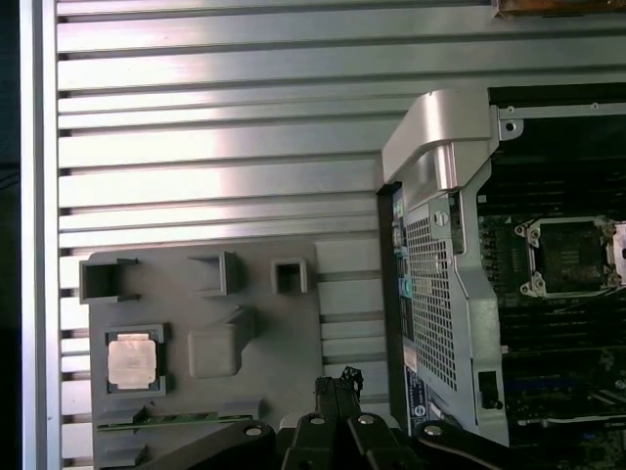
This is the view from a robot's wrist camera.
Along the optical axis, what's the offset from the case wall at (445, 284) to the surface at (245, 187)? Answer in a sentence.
Measured from the camera, the surface at (245, 187) sits behind the case wall at (445, 284) by 5.5 in.
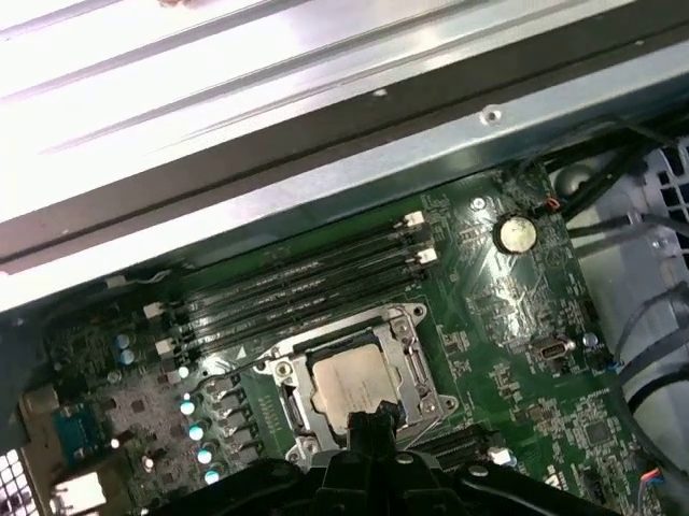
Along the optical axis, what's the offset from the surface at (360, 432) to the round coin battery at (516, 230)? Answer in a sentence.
Measured from the camera, the round coin battery at (516, 230) sits behind the surface at (360, 432) by 3.8 in.
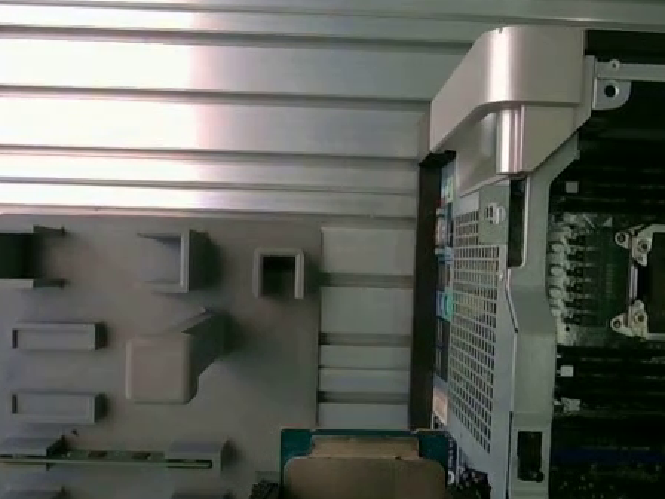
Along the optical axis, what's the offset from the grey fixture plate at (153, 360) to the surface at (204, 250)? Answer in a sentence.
Measured from the camera, the surface at (204, 250) sits behind the grey fixture plate at (153, 360) by 5.3 in.
